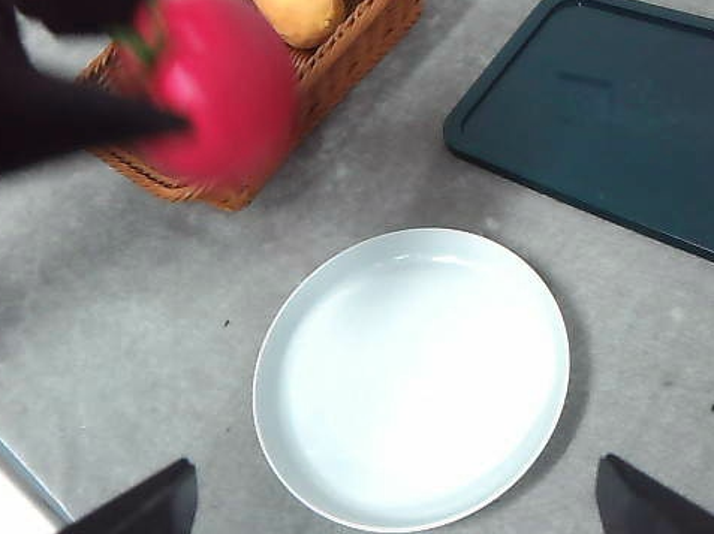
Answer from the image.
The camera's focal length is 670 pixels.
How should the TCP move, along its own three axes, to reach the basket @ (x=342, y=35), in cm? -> In the gripper frame, the offset from the fingertips to the basket @ (x=342, y=35) is 3.8 cm to the left, 8.4 cm up and 40.1 cm forward.
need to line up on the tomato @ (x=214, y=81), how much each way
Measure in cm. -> Move the gripper 6.8 cm to the left and 6.3 cm up.
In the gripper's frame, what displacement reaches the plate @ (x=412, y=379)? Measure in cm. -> In the gripper's own frame, the offset from the fingertips to the plate @ (x=412, y=379) is 0.9 cm to the right, 10.4 cm down and 24.9 cm forward.
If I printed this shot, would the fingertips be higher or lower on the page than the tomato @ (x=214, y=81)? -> In the shot, the fingertips appear lower than the tomato @ (x=214, y=81).
